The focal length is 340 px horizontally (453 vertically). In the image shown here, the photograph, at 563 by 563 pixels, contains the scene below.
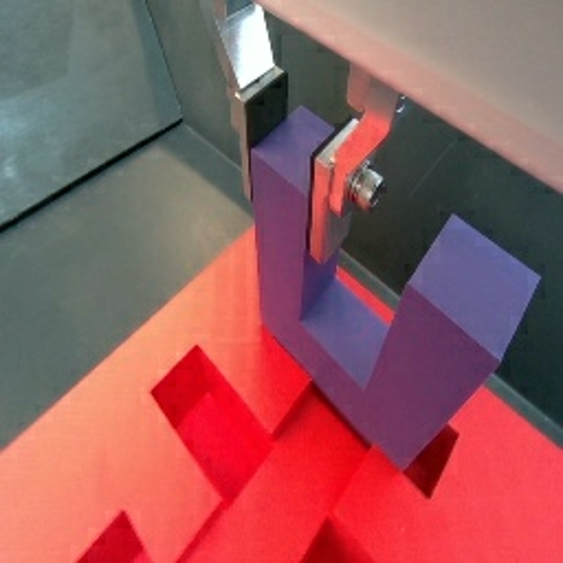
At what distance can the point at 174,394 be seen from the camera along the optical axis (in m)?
0.210

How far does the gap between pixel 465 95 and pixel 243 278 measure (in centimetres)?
18.1

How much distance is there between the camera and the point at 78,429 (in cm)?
17.9

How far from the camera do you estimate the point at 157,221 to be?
34.0 cm

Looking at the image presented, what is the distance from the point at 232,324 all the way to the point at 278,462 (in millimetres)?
68

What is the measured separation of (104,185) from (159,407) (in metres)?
0.241

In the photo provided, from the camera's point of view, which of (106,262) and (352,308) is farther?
(106,262)

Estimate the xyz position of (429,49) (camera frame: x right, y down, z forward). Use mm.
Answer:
(30, -34, 66)

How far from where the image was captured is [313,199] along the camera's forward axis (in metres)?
0.122

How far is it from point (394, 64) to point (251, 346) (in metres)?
0.154

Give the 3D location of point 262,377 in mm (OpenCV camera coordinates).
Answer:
(-7, 41, 196)

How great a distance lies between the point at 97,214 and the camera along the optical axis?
0.344 m

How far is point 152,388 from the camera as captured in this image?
0.630 feet

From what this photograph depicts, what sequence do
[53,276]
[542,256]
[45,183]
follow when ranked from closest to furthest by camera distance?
1. [542,256]
2. [53,276]
3. [45,183]

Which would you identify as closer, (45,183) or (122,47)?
(45,183)

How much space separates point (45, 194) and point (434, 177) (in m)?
0.367

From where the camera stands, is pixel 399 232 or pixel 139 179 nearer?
pixel 399 232

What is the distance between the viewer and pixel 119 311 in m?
0.285

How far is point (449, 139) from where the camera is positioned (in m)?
0.240

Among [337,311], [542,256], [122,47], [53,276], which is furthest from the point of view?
[122,47]

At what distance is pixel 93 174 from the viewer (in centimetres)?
37.7

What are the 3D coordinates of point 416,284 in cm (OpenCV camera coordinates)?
(4.4, 0.1, 10.7)

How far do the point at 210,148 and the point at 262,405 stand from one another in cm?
28.5
